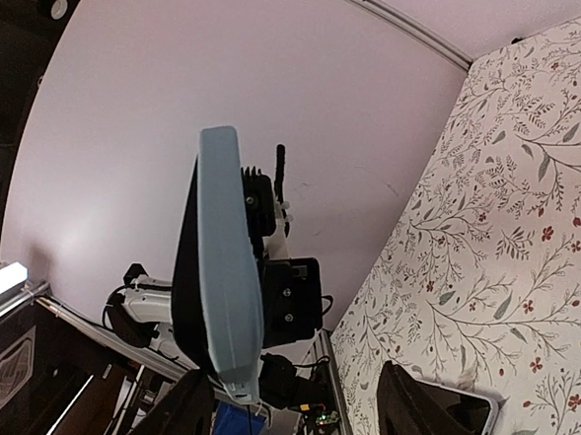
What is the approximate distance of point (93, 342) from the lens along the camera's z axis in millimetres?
826

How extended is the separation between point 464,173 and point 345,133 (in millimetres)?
287

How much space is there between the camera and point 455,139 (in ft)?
1.885

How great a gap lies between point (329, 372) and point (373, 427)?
219 mm

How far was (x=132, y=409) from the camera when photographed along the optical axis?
86.8cm

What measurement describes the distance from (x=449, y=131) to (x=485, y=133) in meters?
0.143

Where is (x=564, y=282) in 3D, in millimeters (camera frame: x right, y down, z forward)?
(252, 61, 235)

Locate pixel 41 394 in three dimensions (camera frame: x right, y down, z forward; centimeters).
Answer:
(-360.0, 258.1, 349.5)

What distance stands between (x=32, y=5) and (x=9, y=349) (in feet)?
10.821

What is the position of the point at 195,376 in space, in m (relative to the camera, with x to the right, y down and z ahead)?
(-0.027, 0.046, 0.088)

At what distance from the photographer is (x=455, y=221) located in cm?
47.0

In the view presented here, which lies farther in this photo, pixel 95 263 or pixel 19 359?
pixel 19 359

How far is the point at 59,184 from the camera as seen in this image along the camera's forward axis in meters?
0.704

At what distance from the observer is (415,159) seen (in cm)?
72.1

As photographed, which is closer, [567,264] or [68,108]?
[567,264]

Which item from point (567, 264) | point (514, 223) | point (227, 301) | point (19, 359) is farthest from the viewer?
point (19, 359)

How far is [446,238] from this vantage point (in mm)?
475

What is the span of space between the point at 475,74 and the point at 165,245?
0.781 meters

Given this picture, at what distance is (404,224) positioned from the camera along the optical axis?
2.096 feet

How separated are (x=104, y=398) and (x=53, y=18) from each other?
18.127 ft

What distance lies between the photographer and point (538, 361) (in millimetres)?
224

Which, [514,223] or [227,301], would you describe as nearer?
[227,301]

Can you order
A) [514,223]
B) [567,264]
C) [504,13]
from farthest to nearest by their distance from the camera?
1. [504,13]
2. [514,223]
3. [567,264]
